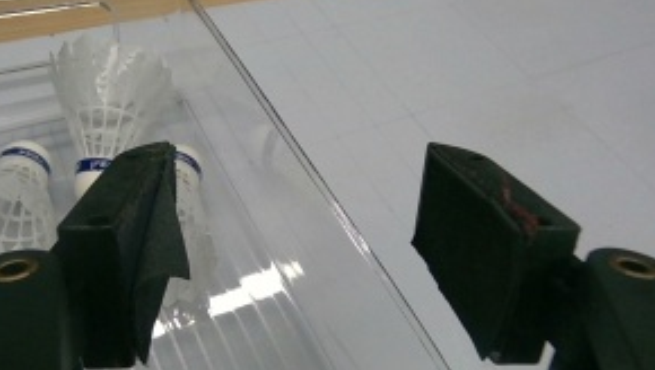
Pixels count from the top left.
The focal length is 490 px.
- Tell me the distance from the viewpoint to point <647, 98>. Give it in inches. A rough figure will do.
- 17 in.
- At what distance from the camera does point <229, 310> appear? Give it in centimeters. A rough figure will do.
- 22 cm.
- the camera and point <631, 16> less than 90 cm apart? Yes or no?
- Yes.
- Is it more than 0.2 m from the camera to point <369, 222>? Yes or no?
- Yes.
